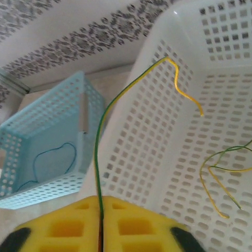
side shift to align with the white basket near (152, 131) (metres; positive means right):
0.067
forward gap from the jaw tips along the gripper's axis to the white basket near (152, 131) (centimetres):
16.7
